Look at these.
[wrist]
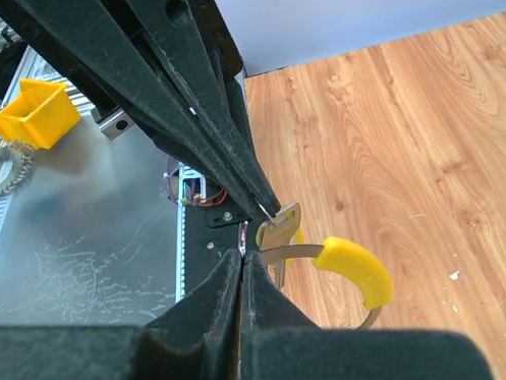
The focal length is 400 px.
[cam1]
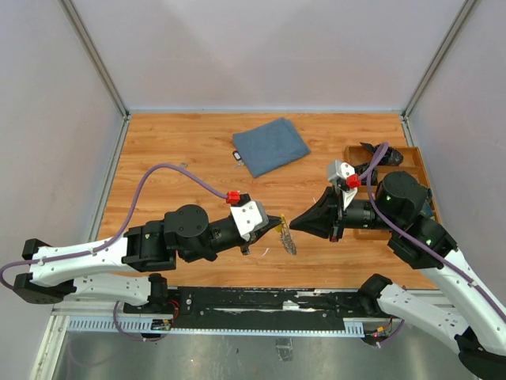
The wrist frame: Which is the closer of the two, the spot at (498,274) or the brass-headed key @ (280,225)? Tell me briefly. The brass-headed key @ (280,225) is nearer.
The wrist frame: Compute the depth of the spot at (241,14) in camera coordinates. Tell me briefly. 0.767 meters.
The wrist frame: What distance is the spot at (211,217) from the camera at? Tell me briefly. Close to 0.602 meters.
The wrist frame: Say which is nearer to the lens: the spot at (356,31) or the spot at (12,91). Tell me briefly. Looks like the spot at (356,31).
